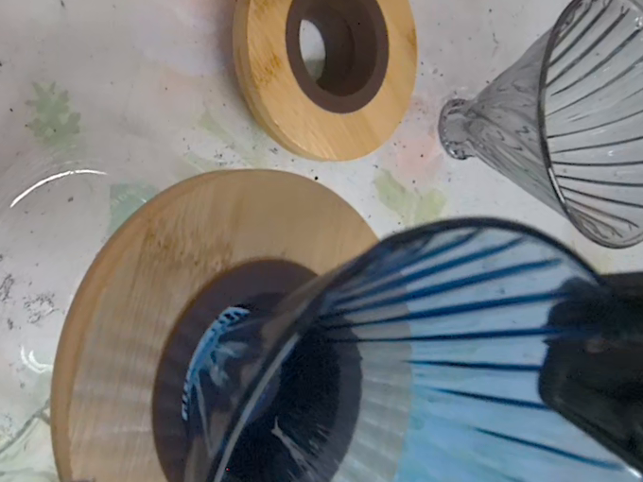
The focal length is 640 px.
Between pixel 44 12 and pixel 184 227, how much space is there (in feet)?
0.468

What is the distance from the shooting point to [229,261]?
0.495ft

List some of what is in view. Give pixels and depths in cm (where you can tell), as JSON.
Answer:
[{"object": "grey ribbed glass dripper", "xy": [586, 114]}, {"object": "round wooden collar", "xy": [123, 360], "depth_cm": 13.5}, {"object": "blue ribbed glass dripper", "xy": [447, 447]}]

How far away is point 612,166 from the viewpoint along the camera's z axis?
0.365 m

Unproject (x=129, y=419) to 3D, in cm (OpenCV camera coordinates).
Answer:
(-4.3, 3.6, 13.7)

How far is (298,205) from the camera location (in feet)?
0.535

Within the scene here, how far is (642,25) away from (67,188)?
279 millimetres

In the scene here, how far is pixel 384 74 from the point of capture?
0.312 metres

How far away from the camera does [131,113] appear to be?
0.258 metres

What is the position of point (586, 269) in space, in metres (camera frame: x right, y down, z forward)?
(0.046, 0.004, 0.136)

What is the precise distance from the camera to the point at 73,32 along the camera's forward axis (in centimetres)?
23.8

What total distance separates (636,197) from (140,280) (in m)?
0.288

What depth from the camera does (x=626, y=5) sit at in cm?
33.1

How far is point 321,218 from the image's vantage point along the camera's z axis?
16.8cm

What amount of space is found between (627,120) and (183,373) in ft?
0.970
